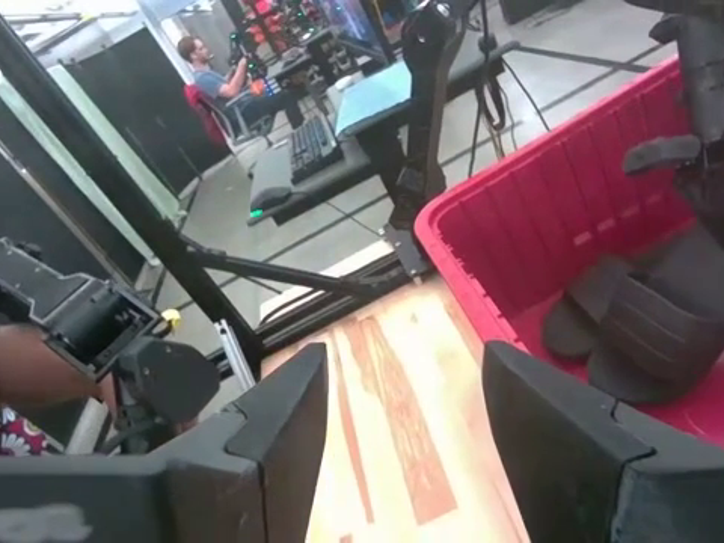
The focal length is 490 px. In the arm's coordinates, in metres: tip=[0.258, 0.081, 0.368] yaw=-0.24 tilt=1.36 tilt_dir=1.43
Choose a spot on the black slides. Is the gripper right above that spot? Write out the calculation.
Black slides: at (677, 309)
Where the gripper would land: below the image
Error right in the image: about 0.163 m
Error up in the image: about 0.261 m
Image right, in the arm's axes = (cos(yaw), sin(yaw)) = (cos(-0.24), sin(-0.24)) = (0.971, -0.238)
Image up, in the arm's axes = (-sin(yaw), cos(yaw)) = (0.238, 0.971)
Move = error right * image right + error up * image up = 0.163 * (0.971, -0.238) + 0.261 * (0.238, 0.971) = (0.220, 0.215) m
Target = tip + move = (0.258, 0.081) + (0.220, 0.215) = (0.478, 0.296) m
Length of the move = sqrt(0.220^2 + 0.215^2) = 0.308 m
Lined up (within 0.02 m)? 0.308 >= 0.02, so no
